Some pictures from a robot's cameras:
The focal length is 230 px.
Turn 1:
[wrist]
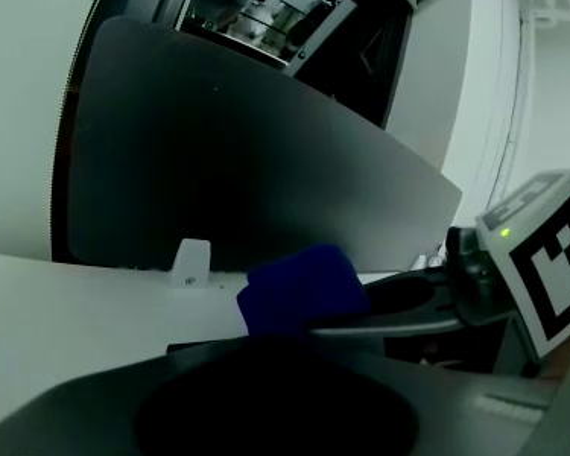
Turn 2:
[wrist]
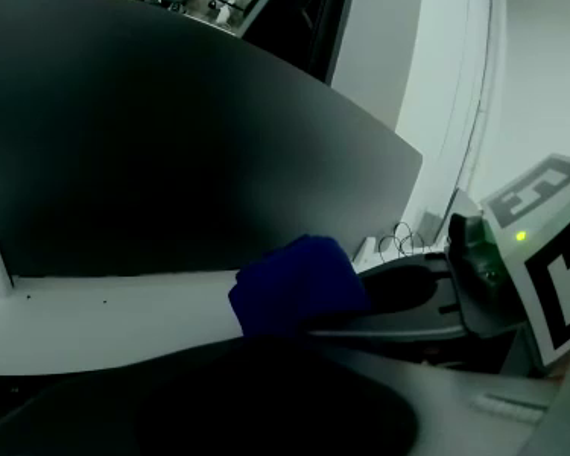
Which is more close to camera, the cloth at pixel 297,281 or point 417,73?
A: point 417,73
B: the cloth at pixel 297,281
B: the cloth at pixel 297,281
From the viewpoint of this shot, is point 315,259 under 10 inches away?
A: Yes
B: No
A: Yes
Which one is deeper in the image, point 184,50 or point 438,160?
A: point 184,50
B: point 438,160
B: point 438,160
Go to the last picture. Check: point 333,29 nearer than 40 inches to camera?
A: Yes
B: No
A: Yes
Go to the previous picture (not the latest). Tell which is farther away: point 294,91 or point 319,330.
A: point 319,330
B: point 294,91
B: point 294,91
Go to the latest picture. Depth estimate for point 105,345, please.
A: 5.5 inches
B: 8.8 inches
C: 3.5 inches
A: 5.5 inches
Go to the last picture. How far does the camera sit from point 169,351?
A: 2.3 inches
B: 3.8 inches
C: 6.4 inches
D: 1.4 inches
C: 6.4 inches
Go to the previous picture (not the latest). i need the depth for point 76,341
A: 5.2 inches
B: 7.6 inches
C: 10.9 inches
A: 5.2 inches
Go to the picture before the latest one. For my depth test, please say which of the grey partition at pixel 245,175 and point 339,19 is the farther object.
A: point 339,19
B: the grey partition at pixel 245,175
A: point 339,19
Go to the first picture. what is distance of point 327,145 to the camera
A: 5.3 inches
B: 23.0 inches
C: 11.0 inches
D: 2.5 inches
C: 11.0 inches
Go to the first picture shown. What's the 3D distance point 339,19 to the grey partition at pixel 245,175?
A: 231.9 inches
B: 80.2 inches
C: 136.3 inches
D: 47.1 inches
D: 47.1 inches
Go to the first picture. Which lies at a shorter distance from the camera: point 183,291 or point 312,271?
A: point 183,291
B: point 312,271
B: point 312,271
